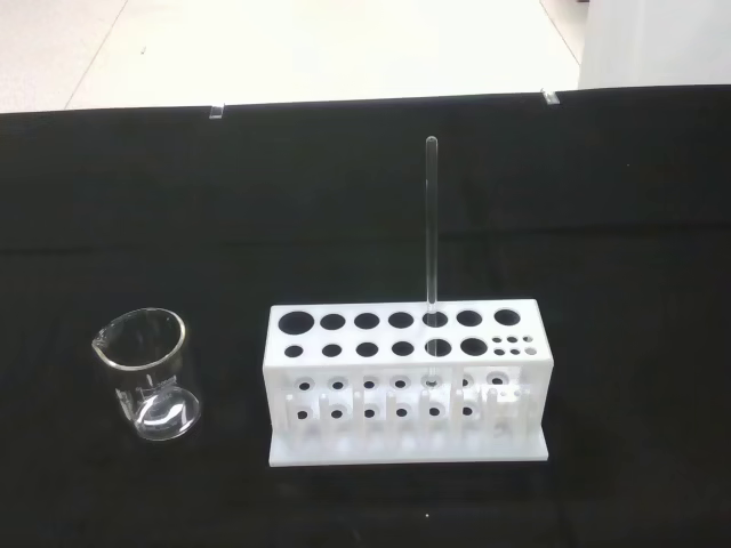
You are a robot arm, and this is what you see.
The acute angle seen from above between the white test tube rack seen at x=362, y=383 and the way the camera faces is 89°.
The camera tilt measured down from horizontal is 41°.
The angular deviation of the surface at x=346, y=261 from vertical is 90°.
